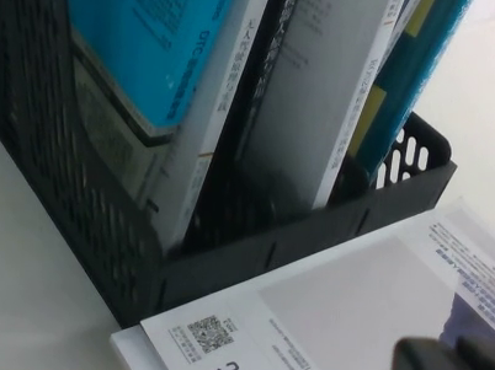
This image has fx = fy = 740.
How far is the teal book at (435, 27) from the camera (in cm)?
49.9
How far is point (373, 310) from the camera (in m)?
0.492
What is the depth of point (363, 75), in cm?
42.0
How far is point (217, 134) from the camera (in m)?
0.465
